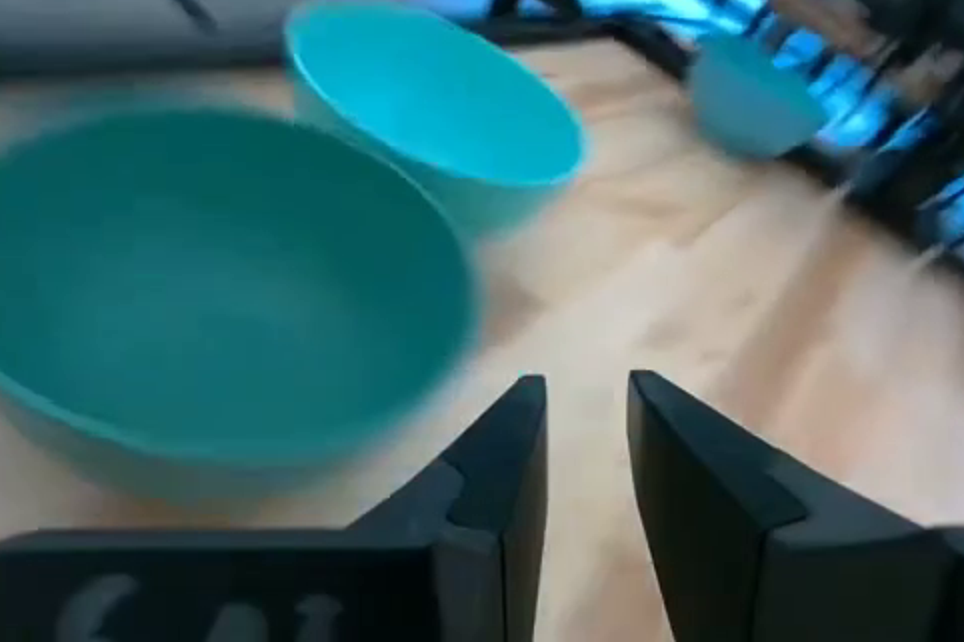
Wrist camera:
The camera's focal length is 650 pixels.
> the darker teal bowl at x=199, y=293 less than 18 inches from the end effector fingertips
True or false?
true
